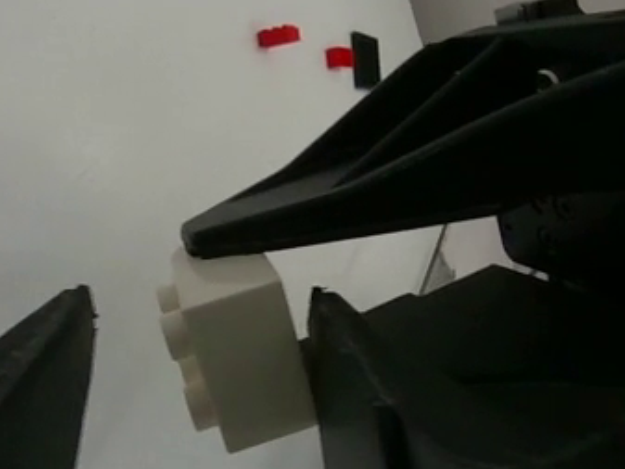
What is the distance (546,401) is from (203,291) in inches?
2.58

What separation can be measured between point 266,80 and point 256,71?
12mm

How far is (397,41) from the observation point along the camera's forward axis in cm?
70.3

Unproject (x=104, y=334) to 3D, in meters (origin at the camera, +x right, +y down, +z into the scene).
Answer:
(-0.102, 0.049, 0.348)

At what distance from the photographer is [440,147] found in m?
0.129

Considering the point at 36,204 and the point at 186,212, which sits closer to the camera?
the point at 36,204

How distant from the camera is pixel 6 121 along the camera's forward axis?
0.979ft

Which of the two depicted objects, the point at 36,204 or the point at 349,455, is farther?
the point at 36,204

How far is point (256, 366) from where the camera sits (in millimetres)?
138

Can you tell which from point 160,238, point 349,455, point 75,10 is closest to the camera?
point 349,455

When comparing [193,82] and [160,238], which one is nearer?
[160,238]

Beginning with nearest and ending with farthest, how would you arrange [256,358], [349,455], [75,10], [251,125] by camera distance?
[349,455] → [256,358] → [75,10] → [251,125]

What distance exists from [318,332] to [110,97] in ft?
0.858

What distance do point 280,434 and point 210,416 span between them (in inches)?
0.57

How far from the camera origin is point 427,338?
15.9 centimetres

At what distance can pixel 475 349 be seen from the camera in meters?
0.151

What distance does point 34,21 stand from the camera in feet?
1.029

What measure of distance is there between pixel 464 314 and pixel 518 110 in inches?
2.30

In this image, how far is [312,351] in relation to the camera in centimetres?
14.0

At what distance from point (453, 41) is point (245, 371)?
8.9cm

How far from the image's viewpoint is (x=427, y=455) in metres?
0.069

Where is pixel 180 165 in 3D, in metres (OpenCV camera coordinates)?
(-0.075, -0.039, 0.405)

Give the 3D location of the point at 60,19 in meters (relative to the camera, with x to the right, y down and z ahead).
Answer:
(-0.118, -0.101, 0.327)
